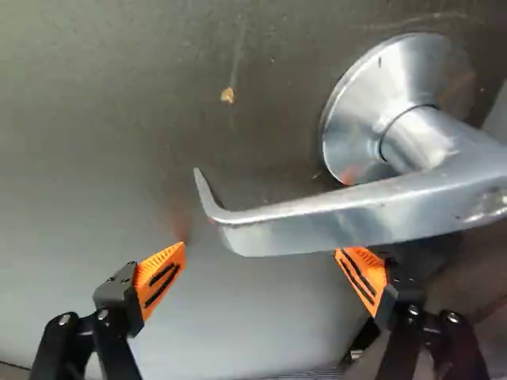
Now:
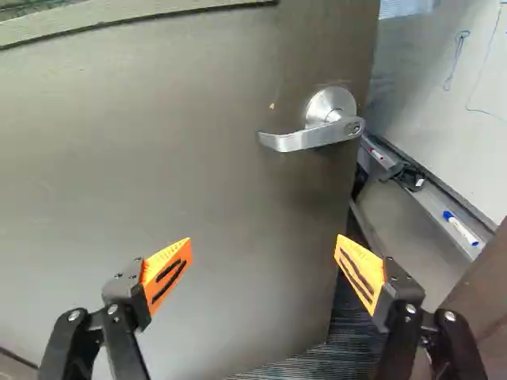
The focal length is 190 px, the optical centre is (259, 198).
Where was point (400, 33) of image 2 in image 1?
out of view
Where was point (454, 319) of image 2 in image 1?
on the gripper
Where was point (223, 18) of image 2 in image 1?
out of view
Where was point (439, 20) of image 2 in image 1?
out of view
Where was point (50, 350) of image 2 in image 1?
on the gripper
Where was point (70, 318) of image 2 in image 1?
on the gripper
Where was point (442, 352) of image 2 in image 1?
on the gripper
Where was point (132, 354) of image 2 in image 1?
on the gripper
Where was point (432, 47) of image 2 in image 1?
out of view
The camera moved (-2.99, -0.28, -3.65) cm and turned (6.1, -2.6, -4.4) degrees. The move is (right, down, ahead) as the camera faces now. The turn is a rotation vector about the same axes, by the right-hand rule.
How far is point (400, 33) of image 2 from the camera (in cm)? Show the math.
Match in image 1: out of view, so can't triangulate
Estimated depth ≈ 69.5 cm
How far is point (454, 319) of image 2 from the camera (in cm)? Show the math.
Match in image 1: it moves with the camera, so can't triangulate
Estimated depth ≈ 9.5 cm
